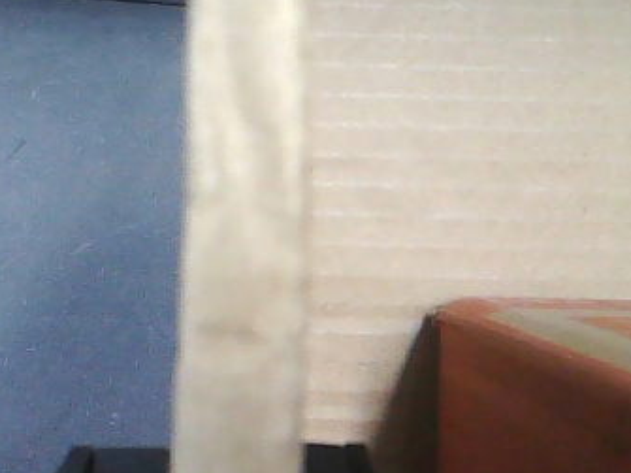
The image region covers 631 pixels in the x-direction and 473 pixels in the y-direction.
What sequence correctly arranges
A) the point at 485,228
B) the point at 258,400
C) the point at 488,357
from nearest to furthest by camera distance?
the point at 258,400
the point at 488,357
the point at 485,228

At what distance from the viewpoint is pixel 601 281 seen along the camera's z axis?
0.257 metres

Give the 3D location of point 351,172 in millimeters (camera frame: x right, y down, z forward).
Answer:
(9, -17, 248)

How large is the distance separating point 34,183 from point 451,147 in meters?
0.487

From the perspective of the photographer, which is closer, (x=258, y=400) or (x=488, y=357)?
(x=258, y=400)

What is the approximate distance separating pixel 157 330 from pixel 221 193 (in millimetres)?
545

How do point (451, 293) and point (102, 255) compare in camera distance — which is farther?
point (102, 255)

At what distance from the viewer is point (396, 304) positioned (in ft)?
0.811

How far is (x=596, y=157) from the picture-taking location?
0.264 meters

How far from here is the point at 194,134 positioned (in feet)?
0.237

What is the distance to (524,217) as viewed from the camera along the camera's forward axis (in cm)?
25.9

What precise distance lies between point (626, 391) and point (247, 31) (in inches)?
4.21

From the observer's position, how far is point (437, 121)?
253 millimetres

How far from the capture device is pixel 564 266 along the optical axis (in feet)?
0.841

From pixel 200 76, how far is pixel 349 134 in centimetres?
17.8

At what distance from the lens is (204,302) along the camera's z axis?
0.233 feet

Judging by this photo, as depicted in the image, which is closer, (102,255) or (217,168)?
(217,168)

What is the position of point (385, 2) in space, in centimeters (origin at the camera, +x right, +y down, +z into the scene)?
(1.8, -6.0, 24.6)

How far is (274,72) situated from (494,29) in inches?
7.66

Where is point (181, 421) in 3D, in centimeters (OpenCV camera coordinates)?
(-1.0, 1.4, 7.1)

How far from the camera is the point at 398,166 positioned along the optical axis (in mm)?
251

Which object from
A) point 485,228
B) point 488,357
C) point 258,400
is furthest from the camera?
point 485,228
